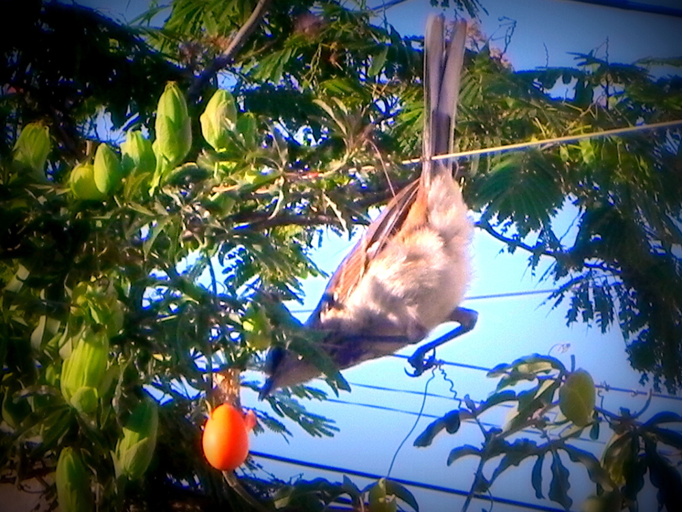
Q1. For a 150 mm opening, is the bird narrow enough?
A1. Yes

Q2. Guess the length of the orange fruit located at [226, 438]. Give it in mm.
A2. That's around 40 mm.

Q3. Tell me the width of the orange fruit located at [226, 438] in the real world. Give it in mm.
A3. Around 27 mm, I'd say.

